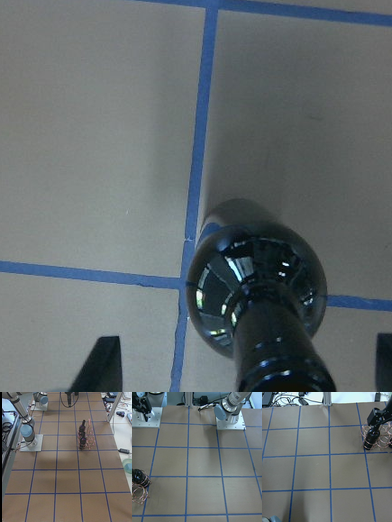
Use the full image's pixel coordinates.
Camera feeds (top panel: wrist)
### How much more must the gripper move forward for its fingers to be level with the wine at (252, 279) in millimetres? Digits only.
32

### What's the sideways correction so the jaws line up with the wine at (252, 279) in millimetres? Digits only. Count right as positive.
5

